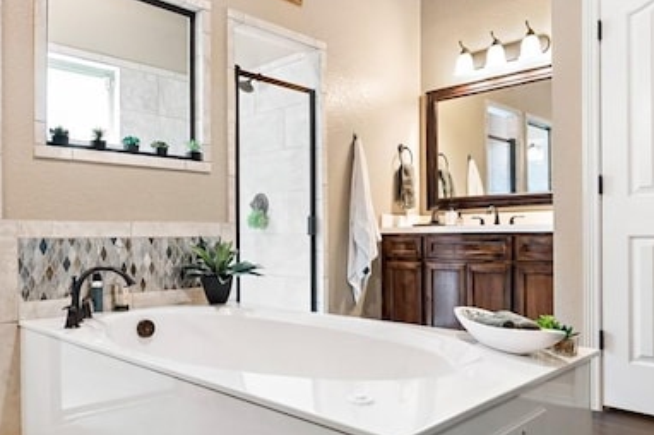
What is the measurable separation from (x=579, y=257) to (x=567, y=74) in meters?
0.93

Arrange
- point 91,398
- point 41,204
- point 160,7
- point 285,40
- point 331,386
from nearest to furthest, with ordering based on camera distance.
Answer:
point 331,386 → point 91,398 → point 41,204 → point 160,7 → point 285,40

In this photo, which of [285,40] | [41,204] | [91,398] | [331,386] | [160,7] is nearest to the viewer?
[331,386]

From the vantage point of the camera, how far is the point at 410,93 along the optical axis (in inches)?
179

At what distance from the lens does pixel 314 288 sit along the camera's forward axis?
12.5ft

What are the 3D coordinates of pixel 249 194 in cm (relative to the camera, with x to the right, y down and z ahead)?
(-57, -16, 405)

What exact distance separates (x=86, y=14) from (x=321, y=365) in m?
2.02

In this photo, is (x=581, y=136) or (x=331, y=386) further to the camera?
(x=581, y=136)

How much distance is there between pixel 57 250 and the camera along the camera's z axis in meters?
2.46

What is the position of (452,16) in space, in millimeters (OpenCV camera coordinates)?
(930, -1520, 4511)

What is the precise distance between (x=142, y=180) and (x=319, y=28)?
1.70 meters

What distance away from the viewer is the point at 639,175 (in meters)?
2.83

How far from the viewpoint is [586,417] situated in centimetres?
175

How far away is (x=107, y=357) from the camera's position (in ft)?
5.77

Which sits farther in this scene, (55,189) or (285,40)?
(285,40)

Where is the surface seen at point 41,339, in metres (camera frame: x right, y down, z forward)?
(-1.16, 0.50, 2.17)

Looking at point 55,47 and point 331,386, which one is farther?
point 55,47

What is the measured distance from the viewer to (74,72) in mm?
2695

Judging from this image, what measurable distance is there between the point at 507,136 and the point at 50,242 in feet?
10.0

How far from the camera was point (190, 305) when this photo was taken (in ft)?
9.42

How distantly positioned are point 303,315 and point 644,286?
159cm

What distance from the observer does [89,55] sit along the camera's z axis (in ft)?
9.03

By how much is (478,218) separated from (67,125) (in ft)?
9.40
